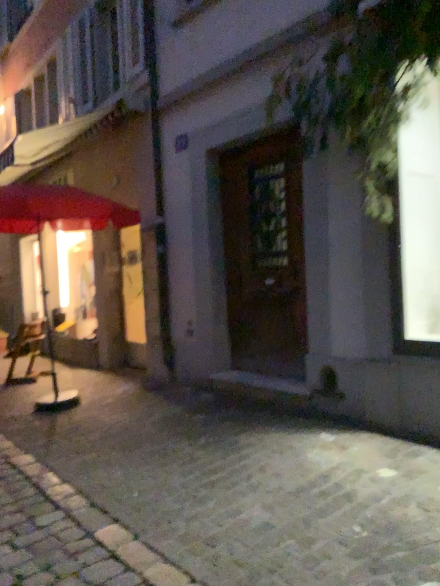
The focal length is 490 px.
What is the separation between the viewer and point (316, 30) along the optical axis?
3.70 metres

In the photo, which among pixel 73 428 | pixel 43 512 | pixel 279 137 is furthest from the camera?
pixel 279 137

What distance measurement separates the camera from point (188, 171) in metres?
5.00

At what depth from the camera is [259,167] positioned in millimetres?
4598

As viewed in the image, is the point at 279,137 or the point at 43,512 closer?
the point at 43,512

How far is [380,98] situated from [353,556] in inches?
102

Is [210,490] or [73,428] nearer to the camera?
[210,490]

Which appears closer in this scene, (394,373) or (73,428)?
(394,373)

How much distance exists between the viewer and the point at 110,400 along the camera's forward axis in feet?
15.4

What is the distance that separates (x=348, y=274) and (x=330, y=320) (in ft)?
1.29

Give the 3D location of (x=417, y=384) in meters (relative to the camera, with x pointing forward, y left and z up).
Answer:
(3.27, -1.32, -0.65)

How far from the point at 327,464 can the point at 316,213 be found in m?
1.87

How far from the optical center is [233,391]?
15.0ft

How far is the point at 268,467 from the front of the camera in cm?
296

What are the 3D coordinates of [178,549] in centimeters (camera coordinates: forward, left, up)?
(224, 18, -120)

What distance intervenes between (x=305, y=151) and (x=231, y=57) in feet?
4.13

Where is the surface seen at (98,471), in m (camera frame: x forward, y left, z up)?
(3.13, 0.77, -1.18)

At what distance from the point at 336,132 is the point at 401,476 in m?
2.37

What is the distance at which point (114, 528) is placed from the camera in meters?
2.45

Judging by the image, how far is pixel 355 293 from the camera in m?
3.61

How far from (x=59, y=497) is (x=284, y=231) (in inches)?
109

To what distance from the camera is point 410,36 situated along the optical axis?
2893mm

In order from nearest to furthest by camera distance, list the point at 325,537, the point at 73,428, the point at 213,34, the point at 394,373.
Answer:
the point at 325,537 → the point at 394,373 → the point at 73,428 → the point at 213,34
